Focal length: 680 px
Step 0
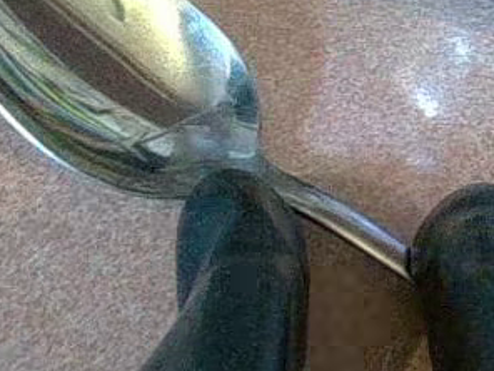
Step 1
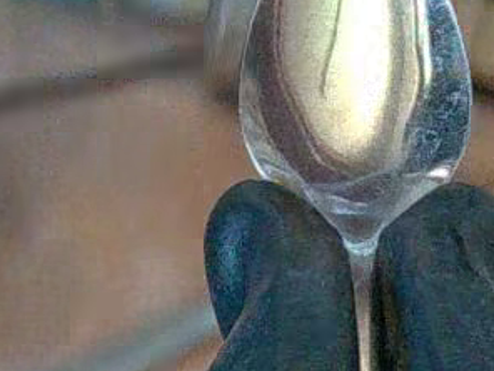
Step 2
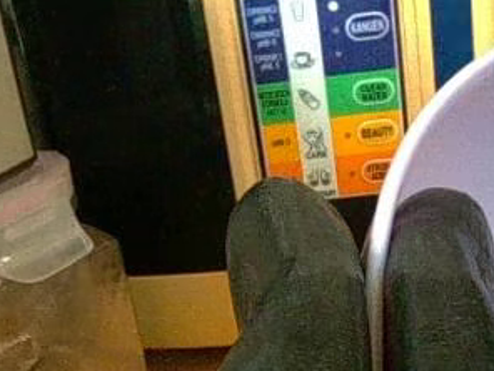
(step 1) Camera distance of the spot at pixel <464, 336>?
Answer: 62 millimetres
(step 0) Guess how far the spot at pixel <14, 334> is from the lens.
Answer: 102 millimetres
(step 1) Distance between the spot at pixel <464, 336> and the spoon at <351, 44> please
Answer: 66 millimetres
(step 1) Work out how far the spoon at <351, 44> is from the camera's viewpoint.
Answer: 116 millimetres
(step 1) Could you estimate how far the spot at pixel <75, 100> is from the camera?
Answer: 340 millimetres
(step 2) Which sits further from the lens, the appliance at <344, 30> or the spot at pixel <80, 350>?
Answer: the appliance at <344, 30>
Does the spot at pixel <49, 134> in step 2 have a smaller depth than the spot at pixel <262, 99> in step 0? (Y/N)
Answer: N
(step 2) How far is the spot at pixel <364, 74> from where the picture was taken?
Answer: 310 millimetres
